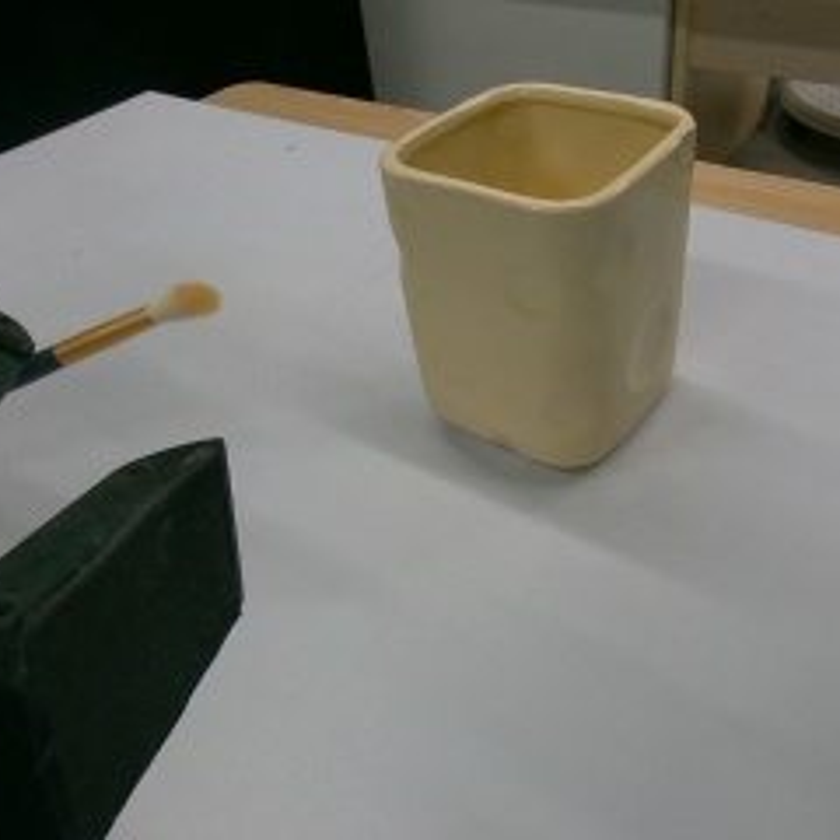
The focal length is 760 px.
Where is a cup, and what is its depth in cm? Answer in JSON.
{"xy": [547, 264], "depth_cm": 21.5}
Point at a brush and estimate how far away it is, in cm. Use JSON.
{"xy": [131, 323], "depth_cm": 22.8}
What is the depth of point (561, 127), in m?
0.27
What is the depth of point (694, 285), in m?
0.37
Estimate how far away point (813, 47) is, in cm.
130.9
